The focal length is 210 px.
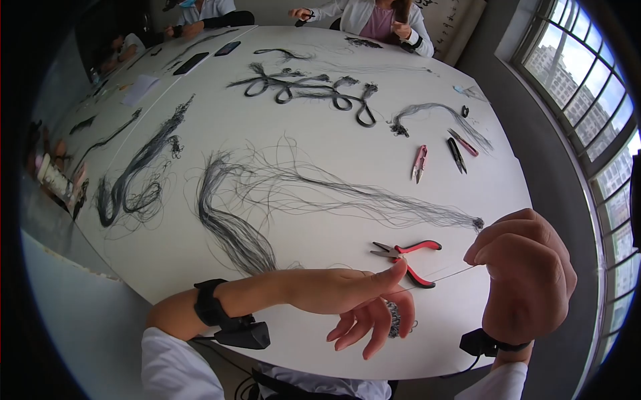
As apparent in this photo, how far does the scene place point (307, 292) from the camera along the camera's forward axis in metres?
0.146

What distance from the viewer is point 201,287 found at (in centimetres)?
16.7

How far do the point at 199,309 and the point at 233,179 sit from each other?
223mm

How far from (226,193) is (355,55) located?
2.165ft

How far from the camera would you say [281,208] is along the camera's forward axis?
310 millimetres

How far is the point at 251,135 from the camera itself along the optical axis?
1.202 feet

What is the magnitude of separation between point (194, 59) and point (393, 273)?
95.5cm

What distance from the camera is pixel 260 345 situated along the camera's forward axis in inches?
6.98

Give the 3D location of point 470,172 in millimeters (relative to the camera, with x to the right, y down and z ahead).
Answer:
(321, -70, 402)

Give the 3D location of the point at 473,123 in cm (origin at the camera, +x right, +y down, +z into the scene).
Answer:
(45.5, -25.8, 52.3)

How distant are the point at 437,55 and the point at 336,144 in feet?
5.494

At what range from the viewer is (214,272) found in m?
0.252

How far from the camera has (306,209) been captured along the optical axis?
31.4cm

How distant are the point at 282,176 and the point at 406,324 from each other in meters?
0.281

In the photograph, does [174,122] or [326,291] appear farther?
[174,122]

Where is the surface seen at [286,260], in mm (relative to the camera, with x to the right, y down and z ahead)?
(-68, 82, 277)

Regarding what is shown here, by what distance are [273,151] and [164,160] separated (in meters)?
0.250

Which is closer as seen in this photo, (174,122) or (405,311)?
(405,311)

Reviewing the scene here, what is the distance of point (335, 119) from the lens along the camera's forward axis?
15.94 inches

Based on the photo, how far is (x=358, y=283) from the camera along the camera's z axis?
146mm
